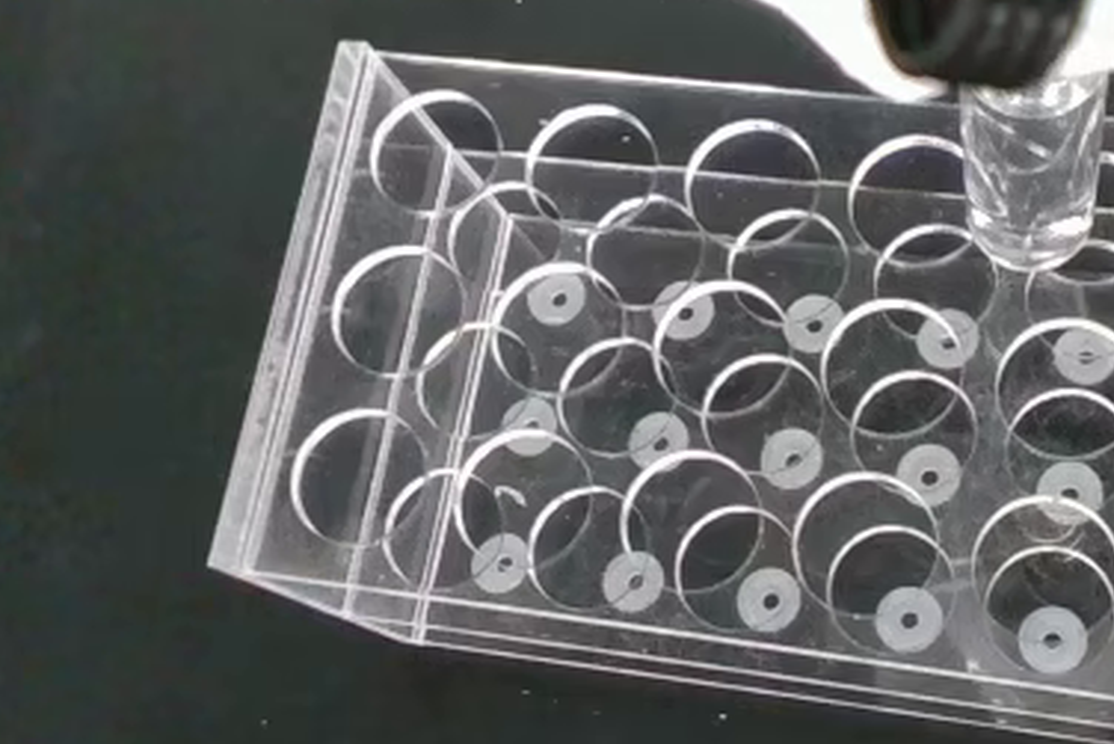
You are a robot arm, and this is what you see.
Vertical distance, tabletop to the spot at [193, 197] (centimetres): 0.0
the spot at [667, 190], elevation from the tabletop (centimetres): 2.3
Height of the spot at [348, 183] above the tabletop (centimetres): 6.7
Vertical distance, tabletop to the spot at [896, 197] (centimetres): 1.9
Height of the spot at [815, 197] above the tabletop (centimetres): 2.0
